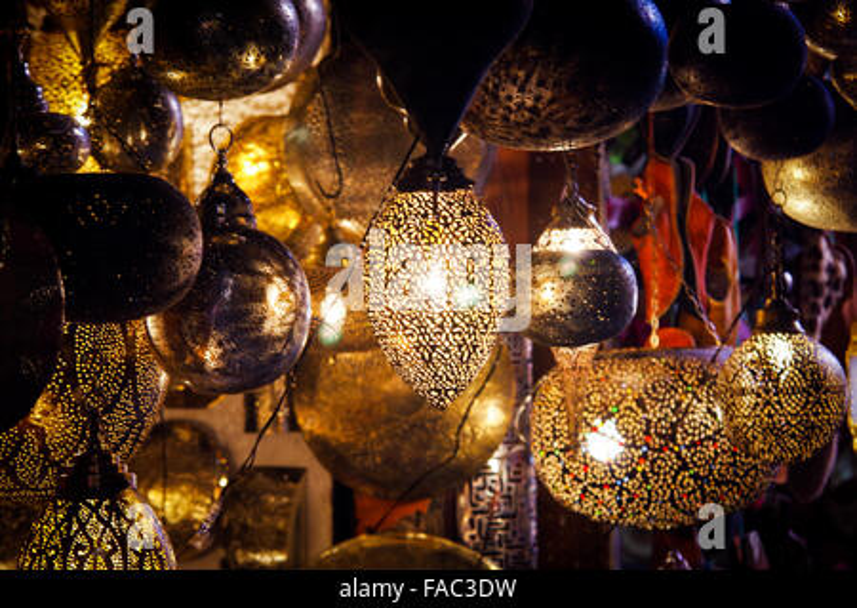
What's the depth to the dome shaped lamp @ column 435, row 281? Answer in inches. 74.4 inches
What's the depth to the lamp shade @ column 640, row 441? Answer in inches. 94.7 inches
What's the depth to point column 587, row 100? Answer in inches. 75.6 inches
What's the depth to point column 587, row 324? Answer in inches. 84.8 inches
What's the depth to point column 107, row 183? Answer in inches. 70.6 inches
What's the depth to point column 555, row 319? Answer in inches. 84.8 inches
